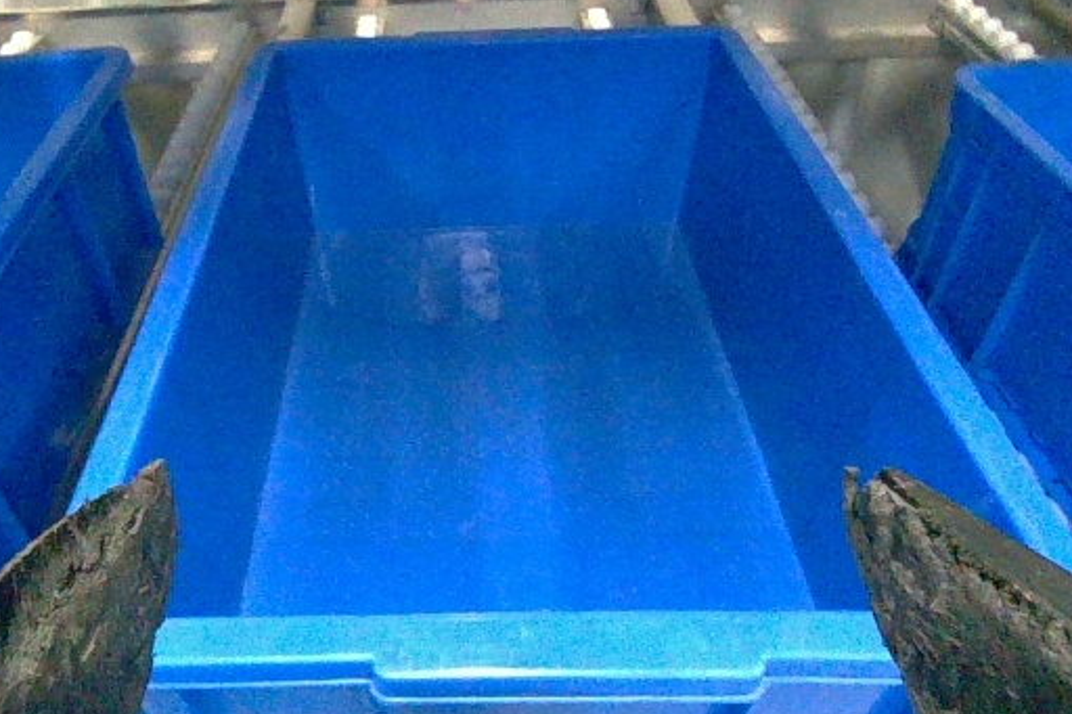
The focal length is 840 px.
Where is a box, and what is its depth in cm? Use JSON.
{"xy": [480, 648], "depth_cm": 25.5}
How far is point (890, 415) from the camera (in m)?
0.357
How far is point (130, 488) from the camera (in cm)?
9.1
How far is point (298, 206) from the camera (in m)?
0.680
